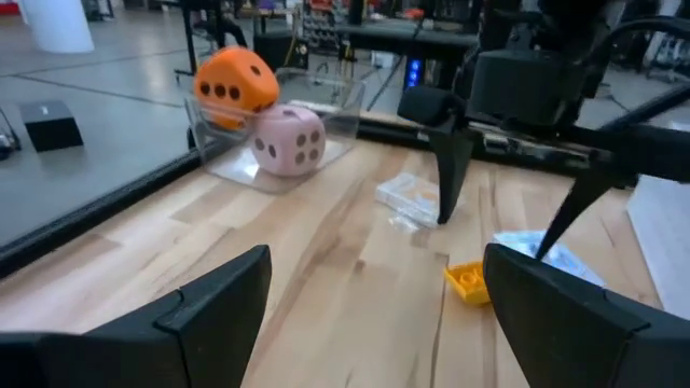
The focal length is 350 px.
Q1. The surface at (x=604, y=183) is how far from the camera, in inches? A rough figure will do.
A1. Approximately 8 inches.

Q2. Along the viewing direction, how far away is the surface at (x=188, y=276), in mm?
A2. I'd estimate 315 millimetres.

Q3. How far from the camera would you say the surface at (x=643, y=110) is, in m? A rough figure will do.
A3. Maybe 0.50 metres.

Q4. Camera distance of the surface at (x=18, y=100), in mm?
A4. Roughly 3269 millimetres.

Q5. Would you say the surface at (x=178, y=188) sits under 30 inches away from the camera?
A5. Yes

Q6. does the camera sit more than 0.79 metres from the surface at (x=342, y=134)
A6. No

